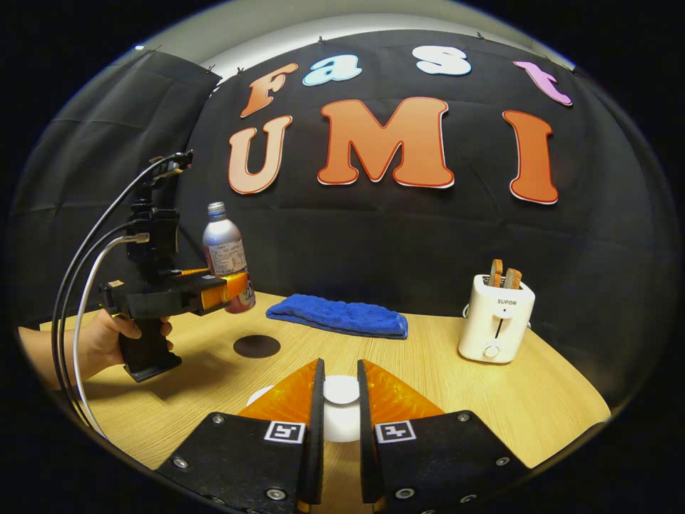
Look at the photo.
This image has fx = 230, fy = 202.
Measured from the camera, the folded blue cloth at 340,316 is 56.4 centimetres away.
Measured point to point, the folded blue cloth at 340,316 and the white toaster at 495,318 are 36.9 centimetres apart.
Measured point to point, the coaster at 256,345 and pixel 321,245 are 38.0 centimetres apart.
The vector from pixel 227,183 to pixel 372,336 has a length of 80.8 centimetres.
